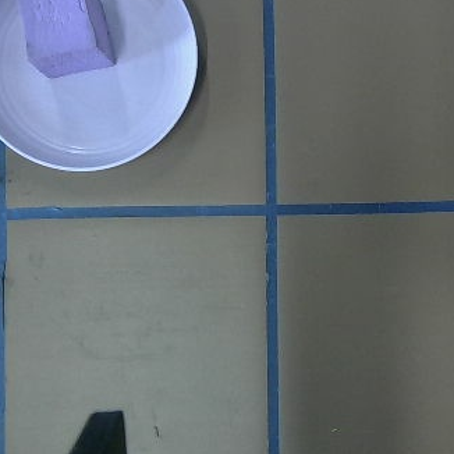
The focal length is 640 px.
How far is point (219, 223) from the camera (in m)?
0.580
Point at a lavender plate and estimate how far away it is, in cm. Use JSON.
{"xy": [130, 120], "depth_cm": 57.6}
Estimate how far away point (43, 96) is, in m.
0.574
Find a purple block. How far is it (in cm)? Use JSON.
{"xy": [64, 27], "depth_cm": 51.9}
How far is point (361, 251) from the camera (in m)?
0.583
